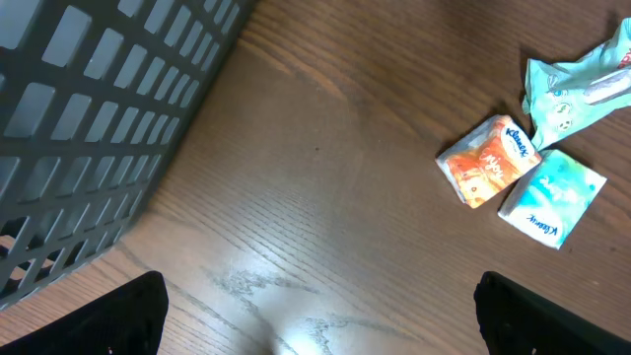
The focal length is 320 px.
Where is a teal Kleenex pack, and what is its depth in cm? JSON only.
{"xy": [553, 193], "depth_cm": 27.2}
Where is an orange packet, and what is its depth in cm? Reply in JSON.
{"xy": [494, 156], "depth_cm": 27.1}
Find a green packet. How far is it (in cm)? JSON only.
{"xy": [577, 90], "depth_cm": 26.2}
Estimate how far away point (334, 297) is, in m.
0.318
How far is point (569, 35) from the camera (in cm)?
29.7
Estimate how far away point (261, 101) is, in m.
0.317
